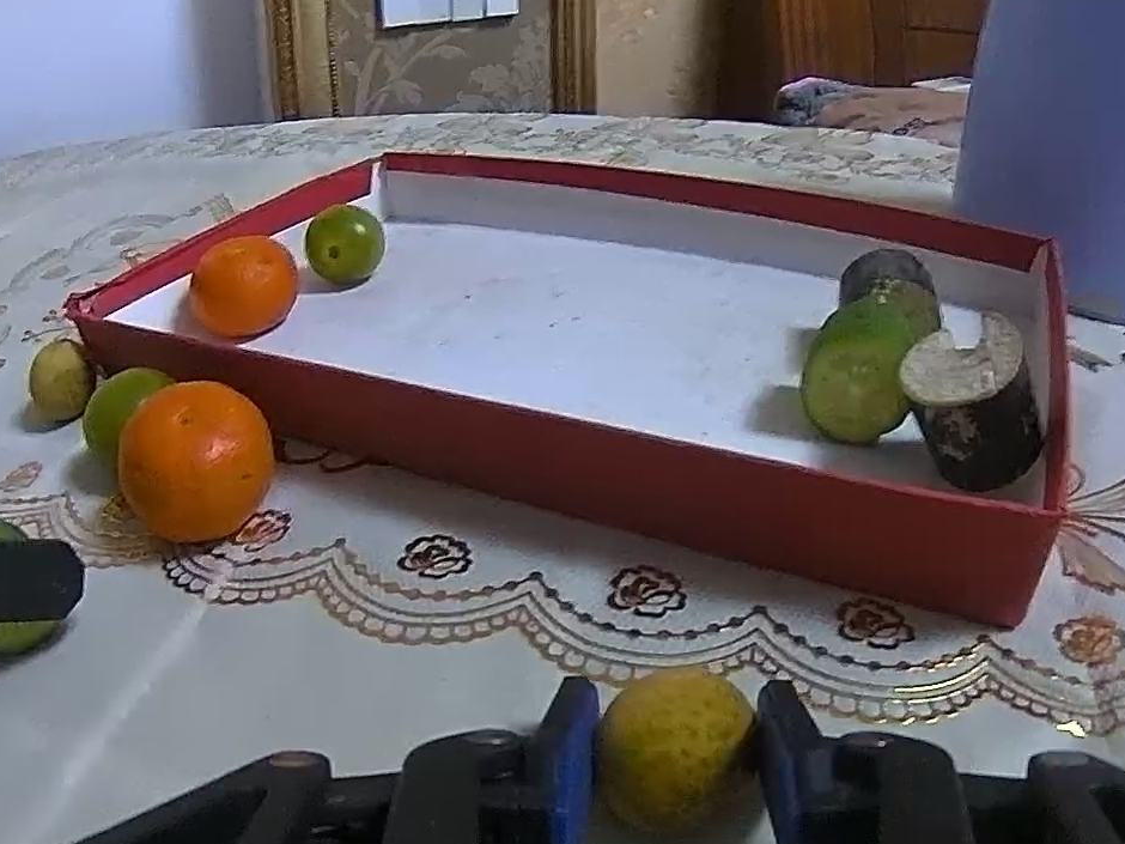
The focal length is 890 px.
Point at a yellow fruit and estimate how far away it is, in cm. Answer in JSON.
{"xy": [676, 748], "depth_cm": 12.6}
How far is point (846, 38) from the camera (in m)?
1.165
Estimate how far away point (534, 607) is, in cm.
20.0
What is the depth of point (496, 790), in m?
0.094
